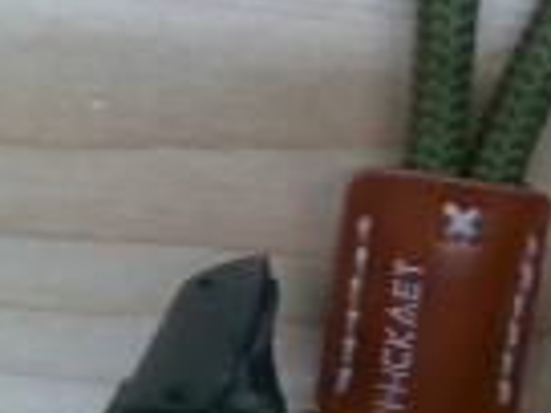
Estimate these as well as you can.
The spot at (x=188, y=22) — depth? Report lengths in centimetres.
About 11.1 centimetres
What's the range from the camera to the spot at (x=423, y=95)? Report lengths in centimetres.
About 9.9 centimetres
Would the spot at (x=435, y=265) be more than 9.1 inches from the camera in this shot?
No
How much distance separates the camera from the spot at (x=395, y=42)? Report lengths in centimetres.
About 10.9 centimetres
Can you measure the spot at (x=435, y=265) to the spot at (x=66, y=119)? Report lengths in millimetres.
About 50 millimetres
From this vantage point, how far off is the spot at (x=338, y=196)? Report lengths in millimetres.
About 112 millimetres
